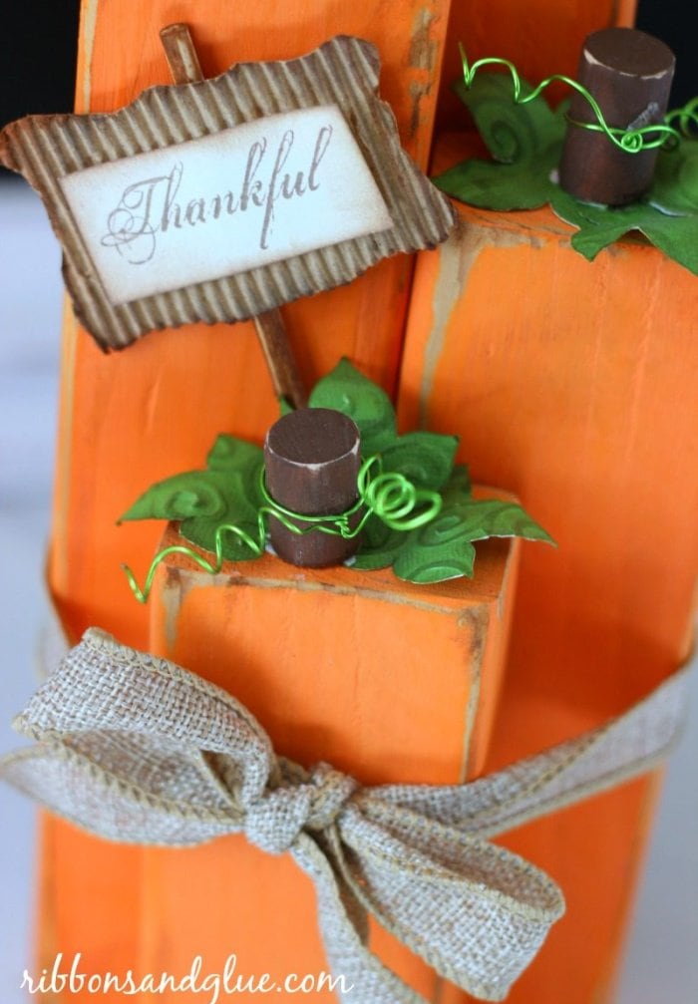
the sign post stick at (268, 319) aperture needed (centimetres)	0.7
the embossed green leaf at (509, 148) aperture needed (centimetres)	3.6
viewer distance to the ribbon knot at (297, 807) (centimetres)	50.8
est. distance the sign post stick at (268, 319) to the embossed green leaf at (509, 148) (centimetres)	8.3
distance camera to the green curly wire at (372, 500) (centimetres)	49.9
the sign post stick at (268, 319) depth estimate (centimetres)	53.2
